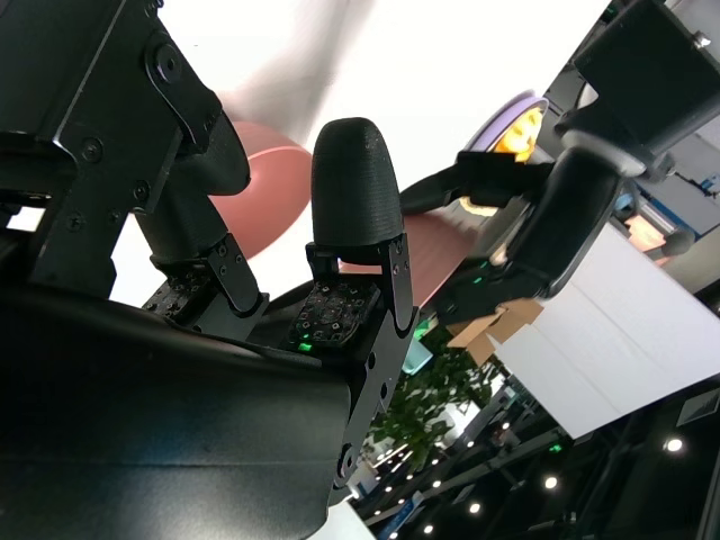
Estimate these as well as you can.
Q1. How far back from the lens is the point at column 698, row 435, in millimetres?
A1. Depth: 3141 millimetres.

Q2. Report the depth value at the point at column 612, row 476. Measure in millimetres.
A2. The camera is 3369 millimetres from the point at column 612, row 476.

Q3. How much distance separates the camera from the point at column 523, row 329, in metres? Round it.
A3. It's 2.31 metres away.

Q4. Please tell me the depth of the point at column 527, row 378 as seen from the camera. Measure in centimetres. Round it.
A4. It's about 237 centimetres away.

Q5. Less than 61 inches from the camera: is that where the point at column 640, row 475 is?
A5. No.

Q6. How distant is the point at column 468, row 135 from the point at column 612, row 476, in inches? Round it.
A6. 144 inches or so.

